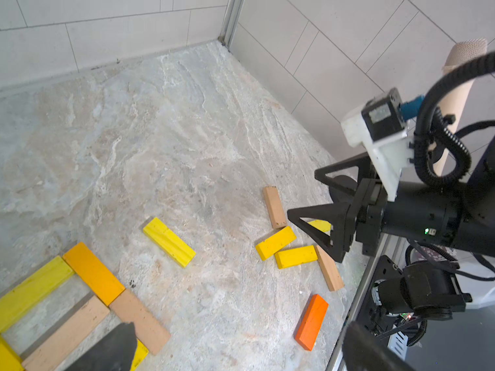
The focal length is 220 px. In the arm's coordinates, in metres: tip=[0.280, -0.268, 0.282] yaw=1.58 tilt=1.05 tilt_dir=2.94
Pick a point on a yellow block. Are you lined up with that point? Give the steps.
Yellow block: pixel (155, 229)
Spot straight below the gripper: (173, 339)
Gap right in the image ≈ -0.052 m
Gap up in the image ≈ 0.144 m
Image right, in the arm's axes = (cos(yaw), sin(yaw)) = (cos(1.58), sin(1.58)) = (-0.009, 1.000)
Image up, in the arm's axes = (-sin(yaw), cos(yaw)) = (-1.000, -0.009)
Move = gap right * image right + gap up * image up = -0.052 * (-0.009, 1.000) + 0.144 * (-1.000, -0.009) = (-0.144, -0.053) m
New position = tip + move = (0.280, -0.268) + (-0.144, -0.053) = (0.136, -0.321) m
Length of the move = sqrt((-0.144)^2 + (-0.053)^2) = 0.153 m
Lined up (within 0.02 m)? 0.153 >= 0.02, so no
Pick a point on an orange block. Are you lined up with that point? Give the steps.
Orange block: pixel (308, 332)
Spot straight below the gripper: (173, 339)
Gap right in the image ≈ 0.223 m
Gap up in the image ≈ 0.012 m
Image right, in the arm's axes = (cos(yaw), sin(yaw)) = (cos(1.58), sin(1.58)) = (-0.009, 1.000)
Image up, in the arm's axes = (-sin(yaw), cos(yaw)) = (-1.000, -0.009)
Move = gap right * image right + gap up * image up = 0.223 * (-0.009, 1.000) + 0.012 * (-1.000, -0.009) = (-0.014, 0.223) m
New position = tip + move = (0.280, -0.268) + (-0.014, 0.223) = (0.266, -0.045) m
Length of the move = sqrt((-0.014)^2 + 0.223^2) = 0.223 m
Lined up (within 0.02 m)? 0.223 >= 0.02, so no
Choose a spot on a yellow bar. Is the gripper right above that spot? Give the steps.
Yellow bar: pixel (18, 300)
Spot straight below the gripper: (173, 339)
Gap right in the image ≈ -0.187 m
Gap up in the image ≈ 0.037 m
Image right, in the arm's axes = (cos(yaw), sin(yaw)) = (cos(1.58), sin(1.58)) = (-0.009, 1.000)
Image up, in the arm's axes = (-sin(yaw), cos(yaw)) = (-1.000, -0.009)
Move = gap right * image right + gap up * image up = -0.187 * (-0.009, 1.000) + 0.037 * (-1.000, -0.009) = (-0.035, -0.187) m
New position = tip + move = (0.280, -0.268) + (-0.035, -0.187) = (0.245, -0.455) m
Length of the move = sqrt((-0.035)^2 + (-0.187)^2) = 0.190 m
Lined up (within 0.02 m)? 0.190 >= 0.02, so no
